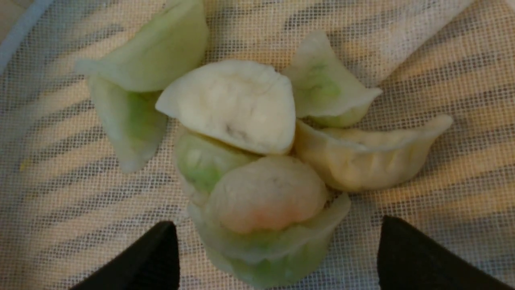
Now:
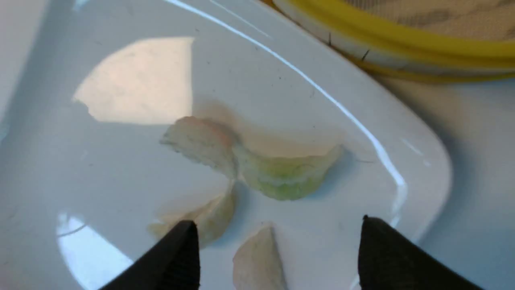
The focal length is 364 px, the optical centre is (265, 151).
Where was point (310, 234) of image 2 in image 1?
out of view
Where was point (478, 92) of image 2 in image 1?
out of view
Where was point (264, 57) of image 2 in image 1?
out of view
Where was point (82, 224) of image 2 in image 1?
out of view
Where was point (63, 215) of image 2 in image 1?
out of view
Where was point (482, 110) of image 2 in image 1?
out of view
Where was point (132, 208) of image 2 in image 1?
out of view
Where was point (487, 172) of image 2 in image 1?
out of view
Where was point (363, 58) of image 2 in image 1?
out of view
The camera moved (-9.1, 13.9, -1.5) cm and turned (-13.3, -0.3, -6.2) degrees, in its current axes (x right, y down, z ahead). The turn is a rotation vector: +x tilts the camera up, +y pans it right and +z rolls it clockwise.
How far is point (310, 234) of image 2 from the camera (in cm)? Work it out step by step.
Match in image 1: out of view, so can't triangulate
Depth ≈ 21.4 cm
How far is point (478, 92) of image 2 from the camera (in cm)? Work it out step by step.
Match in image 1: out of view, so can't triangulate
Depth ≈ 19.2 cm
